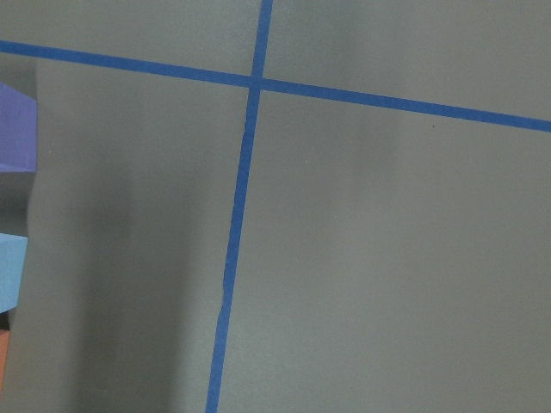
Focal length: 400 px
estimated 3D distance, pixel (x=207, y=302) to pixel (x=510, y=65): 34.8 centimeters
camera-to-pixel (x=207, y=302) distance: 34.5 centimeters
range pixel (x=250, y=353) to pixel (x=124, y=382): 11.1 centimeters
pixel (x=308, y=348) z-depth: 35.0 centimeters
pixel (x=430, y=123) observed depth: 35.9 centimeters
